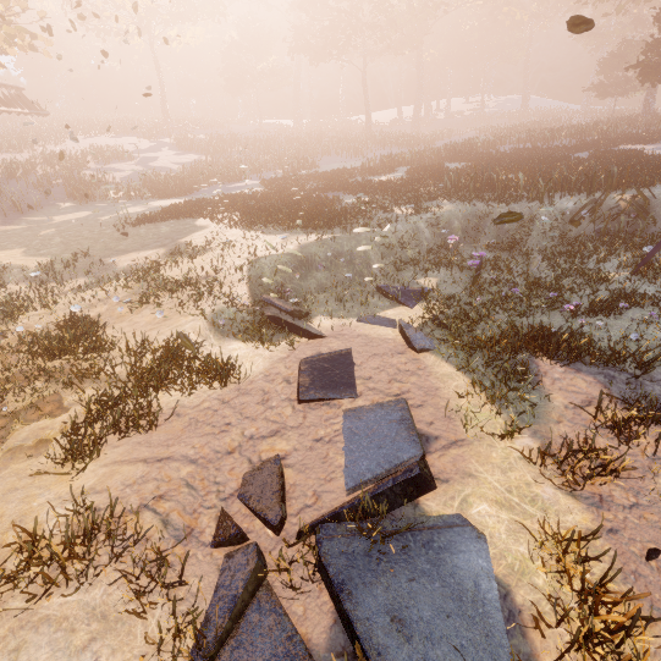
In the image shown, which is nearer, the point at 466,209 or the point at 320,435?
the point at 320,435

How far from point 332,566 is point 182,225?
16947 millimetres

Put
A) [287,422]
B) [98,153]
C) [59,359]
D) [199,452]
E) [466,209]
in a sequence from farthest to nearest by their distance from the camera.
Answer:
[98,153]
[466,209]
[59,359]
[287,422]
[199,452]

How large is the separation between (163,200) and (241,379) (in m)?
21.9

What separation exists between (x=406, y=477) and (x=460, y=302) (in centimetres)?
543

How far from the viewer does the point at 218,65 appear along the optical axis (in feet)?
224

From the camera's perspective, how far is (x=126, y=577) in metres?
4.20

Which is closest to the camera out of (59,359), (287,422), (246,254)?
(287,422)

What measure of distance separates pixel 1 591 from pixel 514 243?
14.1 m

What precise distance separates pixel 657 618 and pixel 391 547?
2.34m

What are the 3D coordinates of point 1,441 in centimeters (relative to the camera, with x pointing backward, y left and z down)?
(-632, 534, 180)

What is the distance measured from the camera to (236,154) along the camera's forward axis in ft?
133

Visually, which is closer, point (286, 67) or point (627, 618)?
point (627, 618)

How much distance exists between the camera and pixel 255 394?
7324mm

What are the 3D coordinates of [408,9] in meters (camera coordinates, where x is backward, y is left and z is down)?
(-43.39, -8.72, -36.01)

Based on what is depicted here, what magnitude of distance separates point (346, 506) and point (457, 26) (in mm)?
81361

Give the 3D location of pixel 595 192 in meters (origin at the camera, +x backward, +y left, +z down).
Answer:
(-13.18, -8.91, -4.66)

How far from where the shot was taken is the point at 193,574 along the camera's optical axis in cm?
442

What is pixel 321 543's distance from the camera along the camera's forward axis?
4183 millimetres

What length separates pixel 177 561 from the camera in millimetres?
4533

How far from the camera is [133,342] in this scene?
29.7 feet

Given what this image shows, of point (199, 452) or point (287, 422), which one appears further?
point (287, 422)

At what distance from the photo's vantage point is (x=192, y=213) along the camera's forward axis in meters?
18.3
